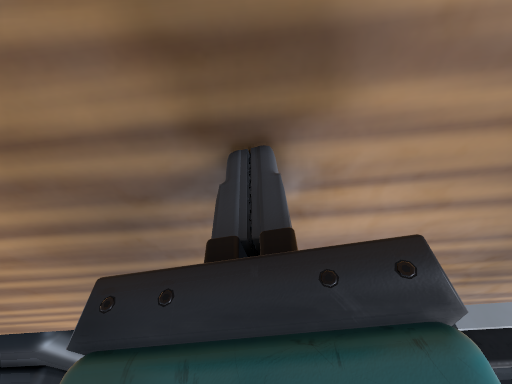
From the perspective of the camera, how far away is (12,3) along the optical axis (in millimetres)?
76

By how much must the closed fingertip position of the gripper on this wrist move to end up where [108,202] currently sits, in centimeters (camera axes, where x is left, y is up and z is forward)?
(8.7, -1.5, 1.2)

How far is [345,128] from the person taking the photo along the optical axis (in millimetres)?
112

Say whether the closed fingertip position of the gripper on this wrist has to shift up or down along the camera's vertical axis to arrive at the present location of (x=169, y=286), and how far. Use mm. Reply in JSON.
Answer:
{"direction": "down", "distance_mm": 35}

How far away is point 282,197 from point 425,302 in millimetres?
51

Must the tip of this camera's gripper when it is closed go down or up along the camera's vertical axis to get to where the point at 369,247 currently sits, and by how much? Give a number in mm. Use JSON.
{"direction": "down", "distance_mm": 23}

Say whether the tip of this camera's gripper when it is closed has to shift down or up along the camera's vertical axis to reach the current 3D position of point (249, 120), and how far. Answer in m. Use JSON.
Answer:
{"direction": "up", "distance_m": 0.023}

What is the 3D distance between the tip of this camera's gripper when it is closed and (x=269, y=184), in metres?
0.036

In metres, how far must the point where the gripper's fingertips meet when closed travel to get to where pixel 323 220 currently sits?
0.060

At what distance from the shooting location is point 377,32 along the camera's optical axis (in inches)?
3.33

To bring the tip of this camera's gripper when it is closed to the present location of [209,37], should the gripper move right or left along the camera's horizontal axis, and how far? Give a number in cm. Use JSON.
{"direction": "left", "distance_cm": 1.7}

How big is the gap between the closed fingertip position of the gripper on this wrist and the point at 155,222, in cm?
7.7

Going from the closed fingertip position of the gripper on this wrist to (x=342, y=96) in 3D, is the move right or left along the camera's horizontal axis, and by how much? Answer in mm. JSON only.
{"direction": "right", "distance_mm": 35}

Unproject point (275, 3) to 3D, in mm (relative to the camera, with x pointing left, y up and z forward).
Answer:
(-6, 60, 78)

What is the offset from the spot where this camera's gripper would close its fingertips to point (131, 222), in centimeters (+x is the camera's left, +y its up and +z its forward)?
(8.1, -2.8, 2.6)

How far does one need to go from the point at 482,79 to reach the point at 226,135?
0.107m

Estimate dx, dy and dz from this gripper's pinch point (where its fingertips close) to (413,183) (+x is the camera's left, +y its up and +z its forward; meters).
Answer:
(-0.088, -0.004, 0.007)

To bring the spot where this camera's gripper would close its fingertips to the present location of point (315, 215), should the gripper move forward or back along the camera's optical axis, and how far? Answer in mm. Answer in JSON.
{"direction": "forward", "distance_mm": 26}

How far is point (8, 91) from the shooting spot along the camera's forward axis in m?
0.096

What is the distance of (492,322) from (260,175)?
1.617 m
